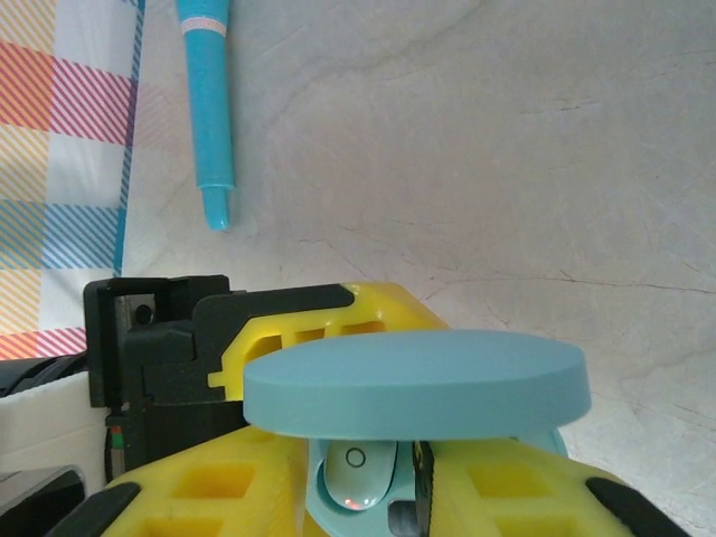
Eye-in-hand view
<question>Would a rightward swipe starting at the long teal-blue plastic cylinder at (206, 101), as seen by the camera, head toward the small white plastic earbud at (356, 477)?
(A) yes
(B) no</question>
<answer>(A)</answer>
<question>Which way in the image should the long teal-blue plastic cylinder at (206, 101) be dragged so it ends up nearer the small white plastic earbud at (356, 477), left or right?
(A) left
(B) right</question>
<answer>(B)</answer>
